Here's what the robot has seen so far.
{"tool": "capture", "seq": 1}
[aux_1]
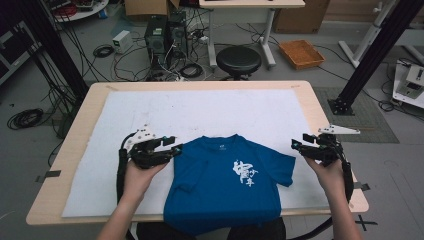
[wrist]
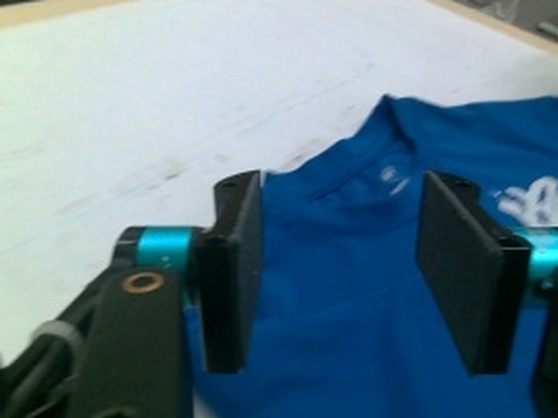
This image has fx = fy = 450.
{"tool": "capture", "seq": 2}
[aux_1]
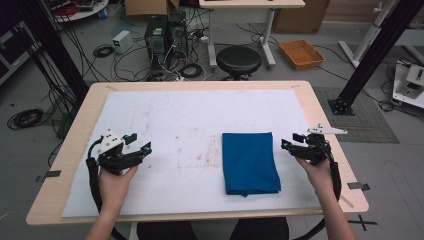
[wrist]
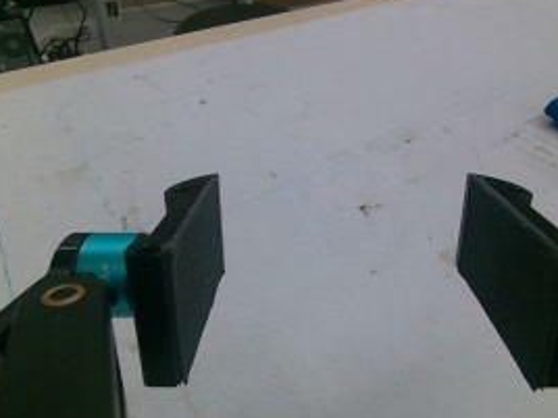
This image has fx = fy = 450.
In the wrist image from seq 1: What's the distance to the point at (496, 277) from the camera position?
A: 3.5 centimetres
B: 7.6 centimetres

B

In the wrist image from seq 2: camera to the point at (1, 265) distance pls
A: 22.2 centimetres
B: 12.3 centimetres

A

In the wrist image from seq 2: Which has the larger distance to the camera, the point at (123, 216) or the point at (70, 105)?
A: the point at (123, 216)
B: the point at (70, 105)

B

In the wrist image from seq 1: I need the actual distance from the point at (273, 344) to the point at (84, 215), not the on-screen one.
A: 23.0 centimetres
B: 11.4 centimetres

B

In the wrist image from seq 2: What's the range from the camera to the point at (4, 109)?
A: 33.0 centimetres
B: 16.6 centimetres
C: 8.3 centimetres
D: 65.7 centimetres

A

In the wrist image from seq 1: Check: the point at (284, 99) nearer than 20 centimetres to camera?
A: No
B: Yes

A

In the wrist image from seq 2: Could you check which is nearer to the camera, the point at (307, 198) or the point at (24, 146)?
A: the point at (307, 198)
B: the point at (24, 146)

A

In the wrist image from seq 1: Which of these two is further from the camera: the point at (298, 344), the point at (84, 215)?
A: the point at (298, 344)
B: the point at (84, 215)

B

